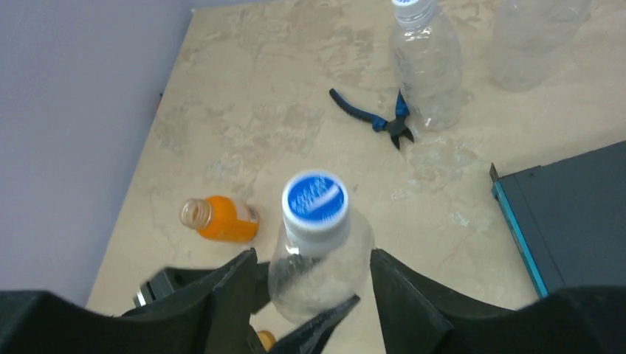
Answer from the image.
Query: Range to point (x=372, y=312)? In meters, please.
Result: 0.399 metres
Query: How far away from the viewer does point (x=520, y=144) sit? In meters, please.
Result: 0.377 metres
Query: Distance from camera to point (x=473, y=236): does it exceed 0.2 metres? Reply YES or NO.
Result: YES
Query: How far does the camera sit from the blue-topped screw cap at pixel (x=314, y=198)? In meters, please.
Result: 0.137 metres
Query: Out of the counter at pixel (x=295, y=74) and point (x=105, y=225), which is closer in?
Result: the counter at pixel (x=295, y=74)
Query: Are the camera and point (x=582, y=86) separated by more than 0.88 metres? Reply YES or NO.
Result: NO
